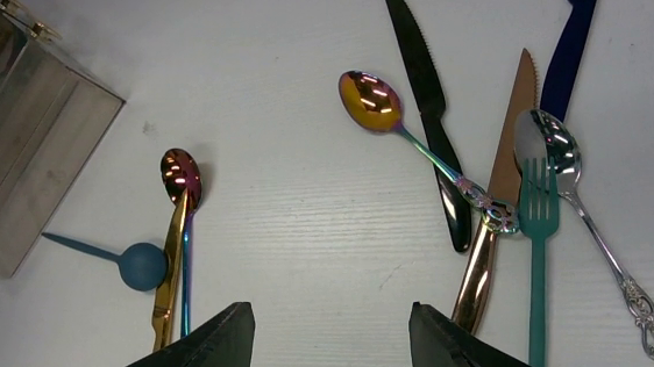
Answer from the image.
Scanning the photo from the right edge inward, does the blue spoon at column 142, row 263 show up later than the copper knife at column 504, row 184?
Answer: yes
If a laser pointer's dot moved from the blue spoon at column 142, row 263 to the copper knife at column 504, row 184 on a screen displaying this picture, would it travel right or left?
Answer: right
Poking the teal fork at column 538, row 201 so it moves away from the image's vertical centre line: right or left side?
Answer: left
